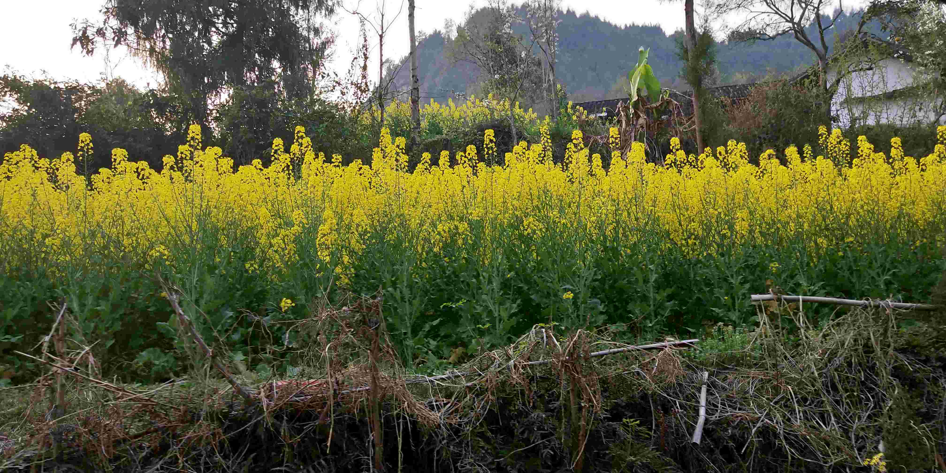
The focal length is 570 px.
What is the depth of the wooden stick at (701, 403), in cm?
253.1
